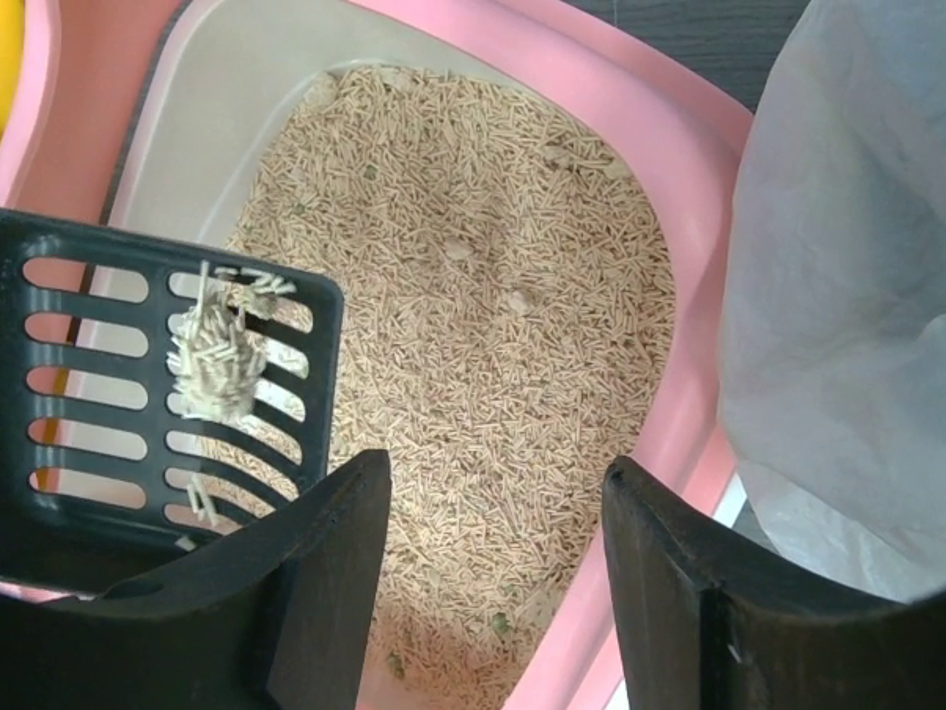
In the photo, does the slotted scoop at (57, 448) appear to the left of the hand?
yep

